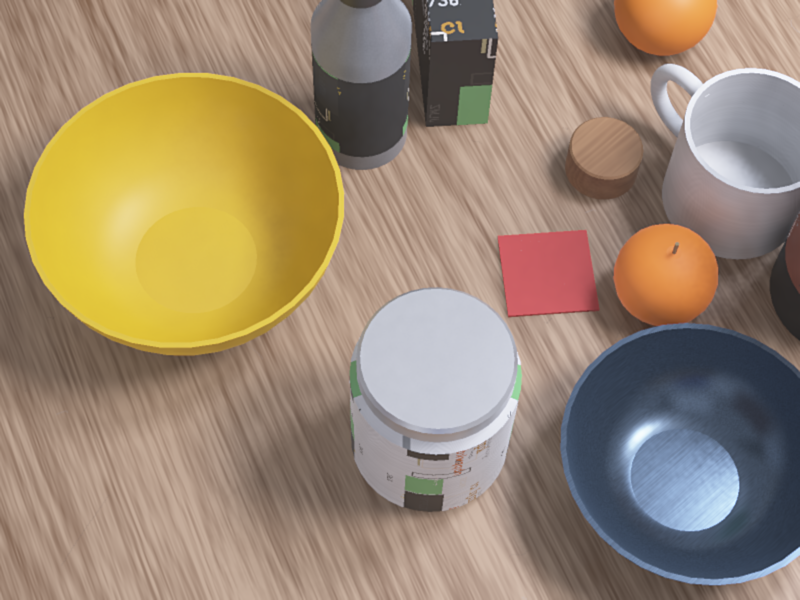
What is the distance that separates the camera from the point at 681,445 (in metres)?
0.884

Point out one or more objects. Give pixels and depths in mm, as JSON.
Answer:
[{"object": "mug", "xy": [740, 148], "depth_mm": 976}, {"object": "cylinder", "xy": [603, 158], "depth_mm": 945}]

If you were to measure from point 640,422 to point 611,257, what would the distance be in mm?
111

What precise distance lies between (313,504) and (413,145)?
0.802 ft

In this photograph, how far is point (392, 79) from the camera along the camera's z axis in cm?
89.3

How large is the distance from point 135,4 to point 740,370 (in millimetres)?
458

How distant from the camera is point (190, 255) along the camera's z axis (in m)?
0.934

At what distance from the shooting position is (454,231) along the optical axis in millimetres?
949

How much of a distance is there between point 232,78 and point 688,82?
10.60 inches

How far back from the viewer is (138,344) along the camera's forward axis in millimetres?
837

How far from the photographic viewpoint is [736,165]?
97.0 cm

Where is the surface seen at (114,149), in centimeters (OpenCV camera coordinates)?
(-17.0, -9.0, 92.9)

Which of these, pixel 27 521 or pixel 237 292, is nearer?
pixel 27 521

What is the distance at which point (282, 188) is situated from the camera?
936 millimetres

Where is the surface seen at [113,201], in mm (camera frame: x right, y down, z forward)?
(-172, -59, 935)

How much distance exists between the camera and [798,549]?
2.655ft

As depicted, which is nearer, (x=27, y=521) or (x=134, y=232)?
(x=27, y=521)
